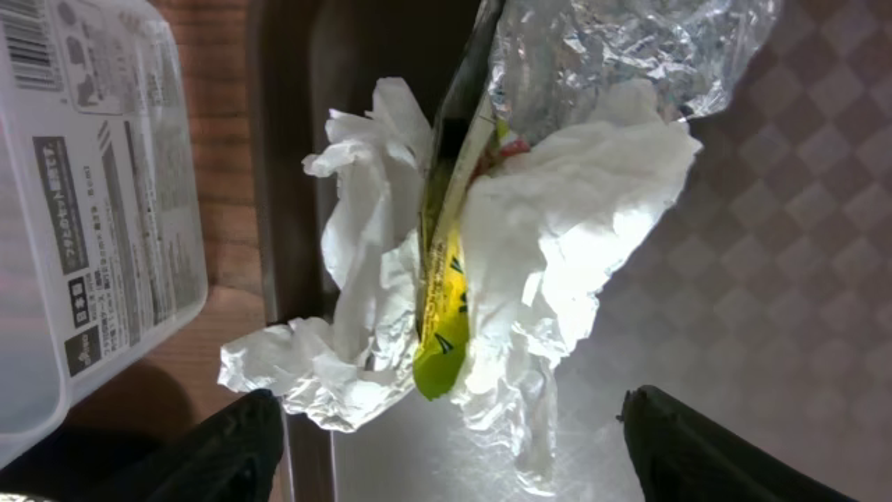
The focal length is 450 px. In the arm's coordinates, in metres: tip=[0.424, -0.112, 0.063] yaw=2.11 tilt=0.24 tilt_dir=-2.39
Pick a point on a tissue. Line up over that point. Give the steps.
Tissue: pixel (562, 214)
Where the gripper would land: (450, 367)
Error right in the image ≈ 0.026 m
Error up in the image ≈ 0.039 m
Image right, in the arm's axes = (cos(yaw), sin(yaw)) = (cos(2.11), sin(2.11)) = (-0.513, 0.858)
Image up, in the arm's axes = (-sin(yaw), cos(yaw)) = (-0.858, -0.513)
Move = error right · image right + error up · image up = 0.026 · (-0.513, 0.858) + 0.039 · (-0.858, -0.513) = (-0.047, 0.002) m
Goal = tip + move = (0.424, -0.112) + (-0.047, 0.002) = (0.377, -0.110) m
Distance to move = √((-0.047)² + 0.002²) = 0.047 m
Lined up before the move (within 0.02 m)? 0.047 ≥ 0.02, so no
